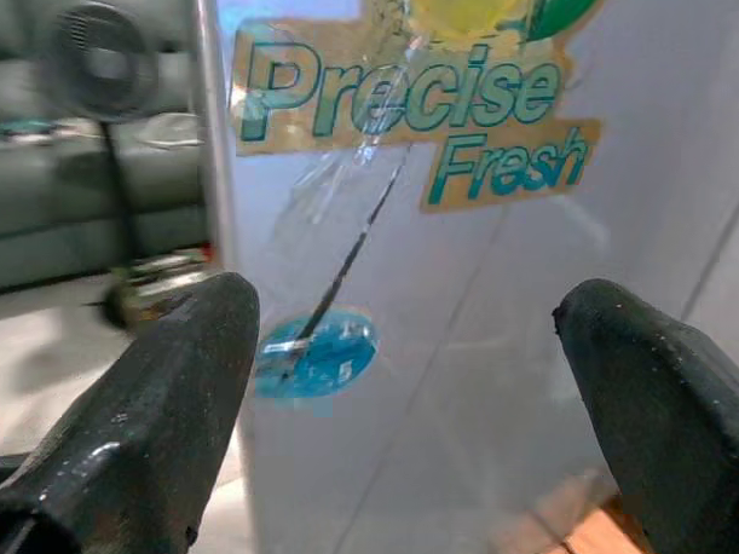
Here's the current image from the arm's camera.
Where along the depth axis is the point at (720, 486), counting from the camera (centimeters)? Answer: 6.0 centimeters.
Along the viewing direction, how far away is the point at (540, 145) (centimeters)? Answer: 27.9 centimeters.
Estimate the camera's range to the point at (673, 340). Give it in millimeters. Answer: 72 millimeters.
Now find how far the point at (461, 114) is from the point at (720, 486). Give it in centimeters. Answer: 21.8 centimeters.
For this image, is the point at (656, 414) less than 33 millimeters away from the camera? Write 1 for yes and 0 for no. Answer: 0
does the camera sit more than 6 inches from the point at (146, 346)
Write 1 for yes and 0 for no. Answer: 0
